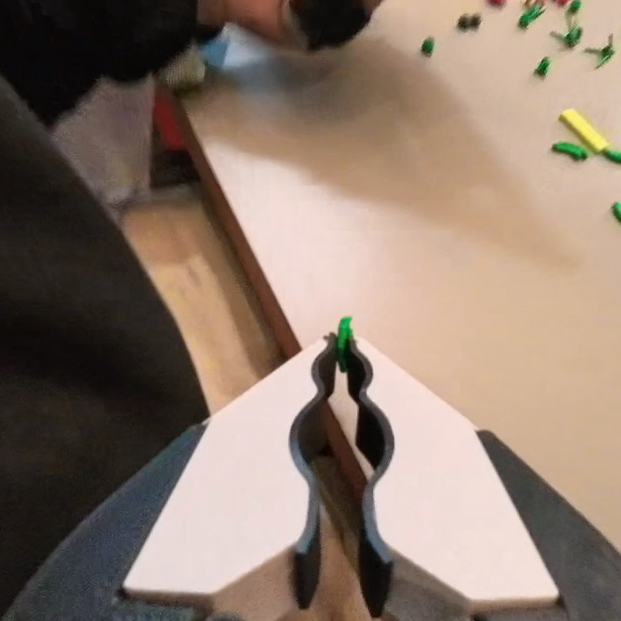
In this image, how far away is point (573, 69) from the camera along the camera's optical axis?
296 millimetres

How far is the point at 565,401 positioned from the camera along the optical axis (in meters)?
0.17

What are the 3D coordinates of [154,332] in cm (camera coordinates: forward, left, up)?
(15.2, 4.9, -0.9)

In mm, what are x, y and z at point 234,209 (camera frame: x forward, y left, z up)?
(220, 33, 42)

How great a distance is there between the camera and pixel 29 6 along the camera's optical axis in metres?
0.22

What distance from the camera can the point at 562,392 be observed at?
0.579ft

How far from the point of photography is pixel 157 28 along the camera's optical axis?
23.6 cm

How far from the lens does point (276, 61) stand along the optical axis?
28.1 centimetres

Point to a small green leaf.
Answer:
(344, 337)

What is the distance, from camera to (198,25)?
0.25 meters

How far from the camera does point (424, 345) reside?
18.6 cm
